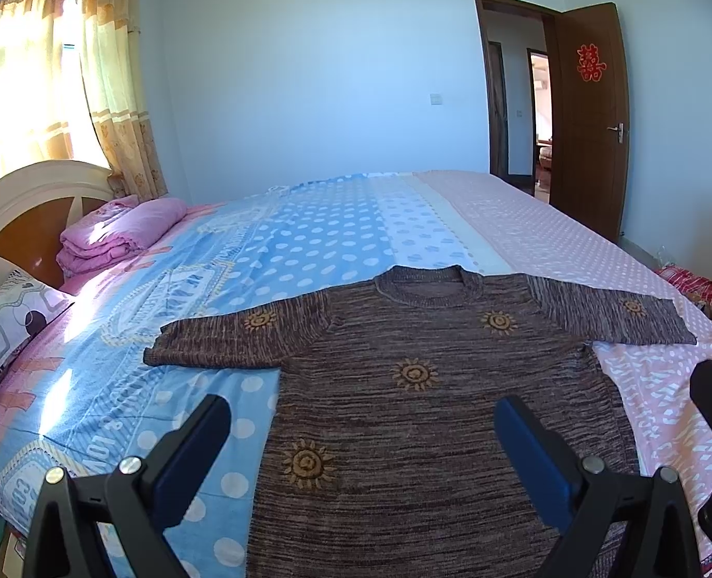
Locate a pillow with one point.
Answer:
(2,332)

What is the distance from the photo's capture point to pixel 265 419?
330 millimetres

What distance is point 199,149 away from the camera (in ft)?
7.099

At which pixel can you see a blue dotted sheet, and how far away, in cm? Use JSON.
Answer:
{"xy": [287, 243], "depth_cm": 80.4}

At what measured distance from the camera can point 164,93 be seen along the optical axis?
5.871 ft

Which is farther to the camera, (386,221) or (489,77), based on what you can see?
(489,77)

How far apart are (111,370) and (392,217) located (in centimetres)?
76.3

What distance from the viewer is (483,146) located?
2.233m

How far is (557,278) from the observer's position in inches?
19.86

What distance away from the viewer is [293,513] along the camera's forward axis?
22.9 centimetres

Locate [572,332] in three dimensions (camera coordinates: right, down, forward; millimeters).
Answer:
(305, 57, 367)

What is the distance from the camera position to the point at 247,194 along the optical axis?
2373mm

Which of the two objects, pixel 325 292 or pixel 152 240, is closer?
pixel 325 292

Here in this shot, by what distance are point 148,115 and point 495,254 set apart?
2203 millimetres

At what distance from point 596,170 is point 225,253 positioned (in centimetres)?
266.6

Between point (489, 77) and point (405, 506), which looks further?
point (489, 77)

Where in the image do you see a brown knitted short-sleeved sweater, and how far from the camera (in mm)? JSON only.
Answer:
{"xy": [420, 419], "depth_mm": 302}

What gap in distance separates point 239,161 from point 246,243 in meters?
1.774

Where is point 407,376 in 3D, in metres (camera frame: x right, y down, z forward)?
(0.060, 0.101, 0.354)

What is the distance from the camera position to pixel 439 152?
226.5cm
